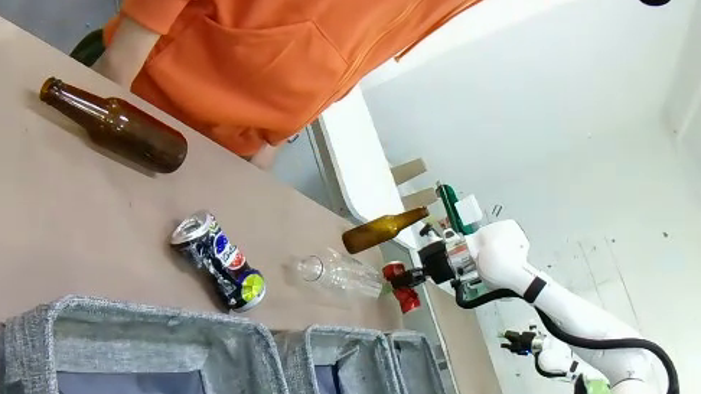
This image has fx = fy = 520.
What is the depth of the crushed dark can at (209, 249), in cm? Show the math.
Actual size: about 13.2 cm
Edges: (183, 220), (257, 303)
Size in the image = sqrt((257 - 183)^2 + (303 - 220)^2) = 111 px
Distance from the camera = focal length * actual size / size in the image = 520 * 13.2 / 111 = 61.8 cm
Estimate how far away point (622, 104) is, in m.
3.450
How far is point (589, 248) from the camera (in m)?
3.723
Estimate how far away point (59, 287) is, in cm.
41.1
